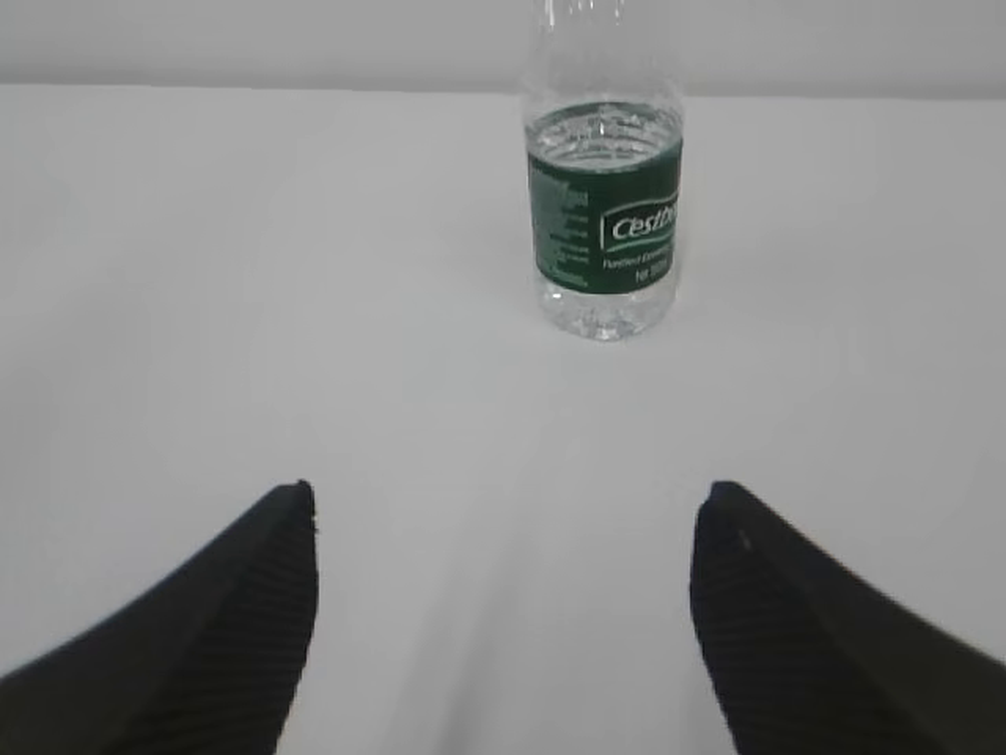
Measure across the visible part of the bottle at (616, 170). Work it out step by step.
Actual size ~ 5.7 cm
Endpoints: (528, 170), (679, 170)
Apparent size = 679 - 528 = 151 px
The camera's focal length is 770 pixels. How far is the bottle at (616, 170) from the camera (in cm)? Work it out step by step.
Depth = focal length * actual size / apparent size = 770 * 5.7 / 151 = 29.1 cm
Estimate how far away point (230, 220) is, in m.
0.440
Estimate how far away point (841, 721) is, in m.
0.075
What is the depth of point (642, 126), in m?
0.280
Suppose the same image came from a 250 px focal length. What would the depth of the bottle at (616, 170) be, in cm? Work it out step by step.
Depth = focal length * actual size / apparent size = 250 * 5.7 / 151 = 9.4 cm
